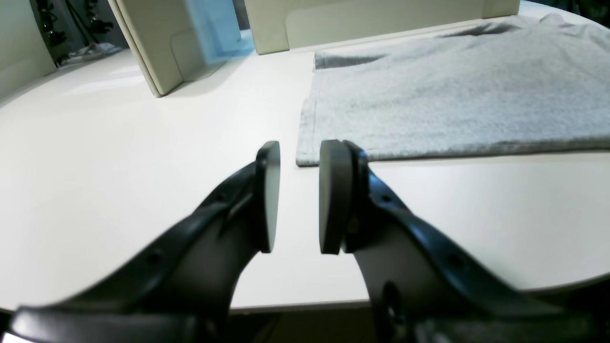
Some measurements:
Prompt: what depth is the point at (589,187) at
Answer in centimetres. A rough figure will do. Number only.
Response: 21

Prompt: The point at (492,237) or the point at (92,259): which one is nearer the camera?
Response: point at (492,237)

Prompt: Looking at this photo, would you say the point at (85,262) is nearer to the camera than the point at (596,263)? (Y/N)
Response: N.

Prompt: camera to the point at (429,211) distance pls
Answer in centimetres. A rough figure will do. Number only.
Response: 21

Prompt: What's the z-distance of the point at (461,192) from the camera? Answer in centimetres. A rough figure will do. Number only.
Response: 23

